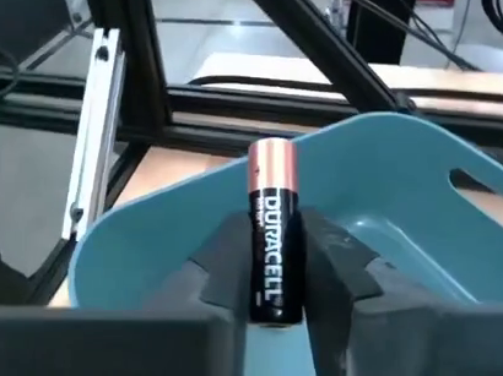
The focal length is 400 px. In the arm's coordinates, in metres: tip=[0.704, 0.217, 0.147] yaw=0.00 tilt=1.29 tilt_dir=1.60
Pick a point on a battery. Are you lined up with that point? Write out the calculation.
Battery: at (271, 238)
Spot straight below the gripper: (265, 227)
Error right in the picture ≈ 0.001 m
Error up in the picture ≈ -0.014 m
Picture right, in the arm's axes = (cos(yaw), sin(yaw)) = (cos(0.00), sin(0.00)) = (1.000, 0.000)
Picture up, in the arm's axes = (-sin(yaw), cos(yaw)) = (0.000, 1.000)
Move = error right × picture right + error up × picture up = 0.001 × (1.000, 0.000) + (-0.014) × (0.000, 1.000) = (0.001, -0.014) m
Goal = tip + move = (0.704, 0.217) + (0.001, -0.014) = (0.705, 0.203) m
Distance to move = √(0.001² + (-0.014)²) = 0.014 m
Lined up (within 0.02 m)? 0.014 < 0.02, so yes
